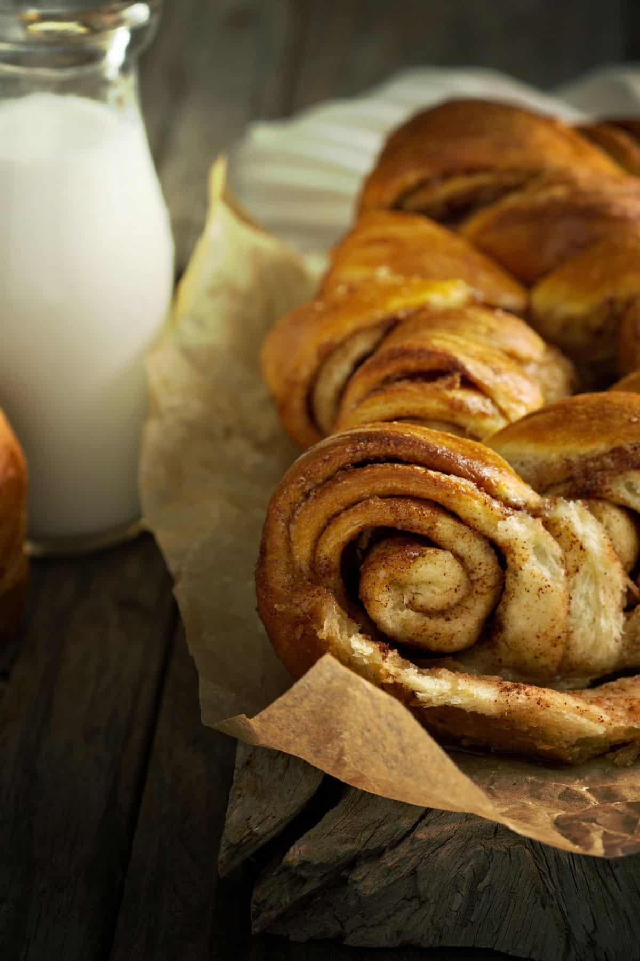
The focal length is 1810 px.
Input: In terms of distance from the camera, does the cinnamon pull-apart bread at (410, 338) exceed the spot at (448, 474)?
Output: Yes.
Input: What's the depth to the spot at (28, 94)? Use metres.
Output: Somewhere near 0.578m.
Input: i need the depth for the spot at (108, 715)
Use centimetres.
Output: It's roughly 55.4cm from the lens.
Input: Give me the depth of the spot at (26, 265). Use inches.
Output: About 22.8in from the camera.
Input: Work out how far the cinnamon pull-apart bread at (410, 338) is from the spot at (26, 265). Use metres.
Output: Close to 0.125m.
